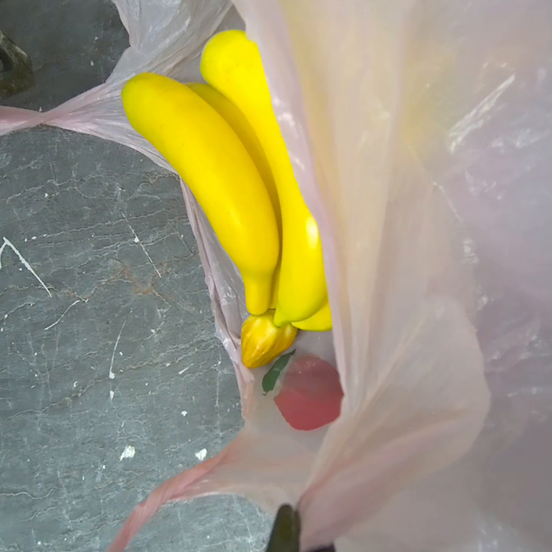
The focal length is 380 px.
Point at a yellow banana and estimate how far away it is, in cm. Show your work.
Pixel: (170, 113)
Endpoints: (195, 197), (252, 161)
Apparent size = √((252 - 195)² + (197 - 161)²) = 67 px
True size ≈ 3.2 cm
Depth = focal length × true size / apparent size = 380 × 3.2 / 67 = 18.1 cm
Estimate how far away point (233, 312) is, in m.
0.258
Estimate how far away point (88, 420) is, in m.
0.261
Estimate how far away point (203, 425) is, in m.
0.248
